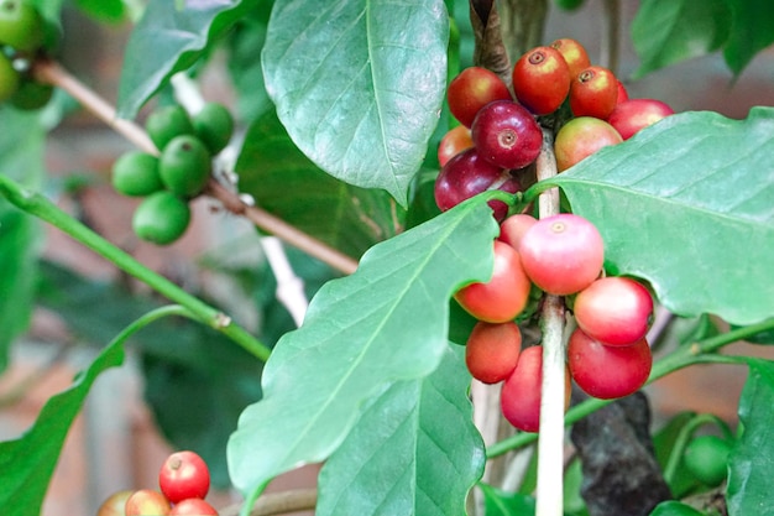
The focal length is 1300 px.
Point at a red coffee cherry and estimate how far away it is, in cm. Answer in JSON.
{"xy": [607, 366], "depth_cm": 20.7}
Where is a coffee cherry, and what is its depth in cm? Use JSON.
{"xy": [527, 391], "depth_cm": 20.9}
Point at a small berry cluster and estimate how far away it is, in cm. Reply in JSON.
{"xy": [519, 118], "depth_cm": 22.9}
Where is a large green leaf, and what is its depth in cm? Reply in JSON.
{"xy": [360, 344], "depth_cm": 19.8}
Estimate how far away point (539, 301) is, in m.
0.21
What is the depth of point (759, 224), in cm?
20.3
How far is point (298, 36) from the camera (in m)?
0.25
